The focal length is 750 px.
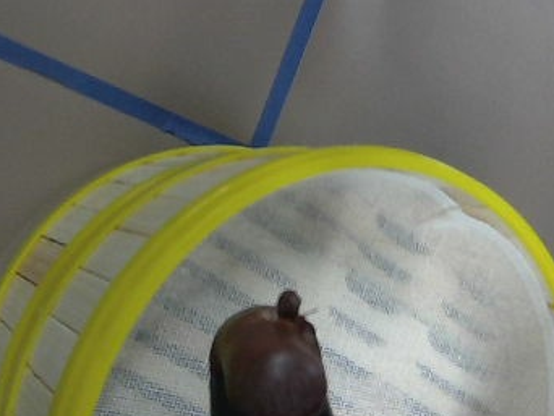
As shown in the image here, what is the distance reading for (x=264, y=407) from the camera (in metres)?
0.14

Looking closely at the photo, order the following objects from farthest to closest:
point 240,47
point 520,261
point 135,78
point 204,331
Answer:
point 240,47 > point 135,78 > point 520,261 > point 204,331

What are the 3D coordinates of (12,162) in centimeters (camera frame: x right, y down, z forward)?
(-11.2, -1.9, 31.0)

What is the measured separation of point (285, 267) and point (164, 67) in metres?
0.12

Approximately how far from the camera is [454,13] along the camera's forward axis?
43.4cm

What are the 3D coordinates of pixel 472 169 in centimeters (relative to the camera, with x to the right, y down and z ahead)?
(11.2, -2.3, 44.6)

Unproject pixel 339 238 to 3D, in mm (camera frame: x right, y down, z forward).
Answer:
(23, 11, 288)

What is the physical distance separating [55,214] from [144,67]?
0.08 m

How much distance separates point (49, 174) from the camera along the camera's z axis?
31.8 centimetres

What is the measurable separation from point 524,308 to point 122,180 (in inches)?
6.77

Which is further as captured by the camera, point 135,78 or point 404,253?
point 135,78

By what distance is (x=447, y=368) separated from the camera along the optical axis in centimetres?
32.2

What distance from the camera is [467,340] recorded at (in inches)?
12.81

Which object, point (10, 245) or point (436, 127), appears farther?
point (436, 127)

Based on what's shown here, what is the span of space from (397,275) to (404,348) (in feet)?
0.10

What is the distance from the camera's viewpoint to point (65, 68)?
0.32 m

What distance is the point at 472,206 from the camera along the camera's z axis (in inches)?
11.48

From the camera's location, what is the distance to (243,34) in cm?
36.4

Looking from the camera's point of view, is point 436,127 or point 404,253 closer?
point 404,253

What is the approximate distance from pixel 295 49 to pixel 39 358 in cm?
21.0

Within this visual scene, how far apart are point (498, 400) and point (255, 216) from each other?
0.473ft

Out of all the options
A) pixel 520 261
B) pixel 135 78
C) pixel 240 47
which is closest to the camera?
pixel 520 261

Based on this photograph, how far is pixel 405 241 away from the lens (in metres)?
0.31
